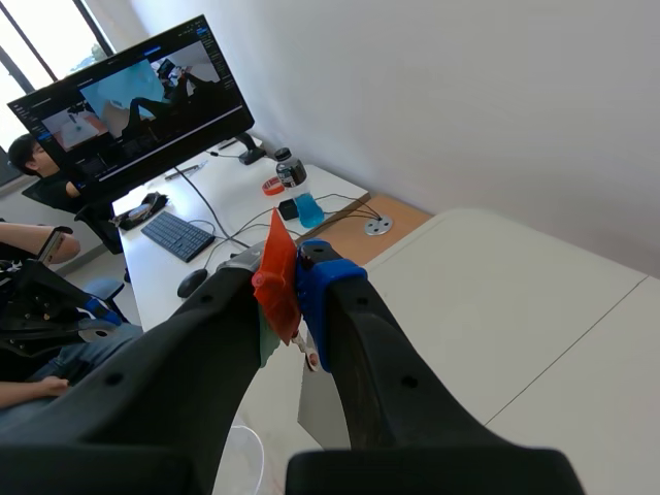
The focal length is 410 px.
Using depth, how far is point (375, 284) from point (332, 345)? Roughly is fine. Don't use digits.
Answer:
Forty-five centimetres.
Find which of point (408, 69) and point (351, 62) lies farther from the camera.
Answer:
Point (351, 62).
Does the camera see point (375, 284) from a shorter distance than point (212, 243)? Yes or no?
Answer:
Yes.
Please report the distance between the lens and point (332, 345). Roughly is fine. Don't use digits.
Answer:
Ten centimetres.
How far into the scene is point (45, 35), counting from the camera? Roughly is fine. Don't use digits.
Answer:
Two hundred seventy-one centimetres.
From this vantage point, how far off is point (435, 296)? Roughly is fine. Don't use digits.
Answer:
Fifty centimetres.
Checking: how far is point (408, 69) from point (45, 35)? Roughly is fine. Don't use digits.
Answer:
Three hundred seven centimetres.
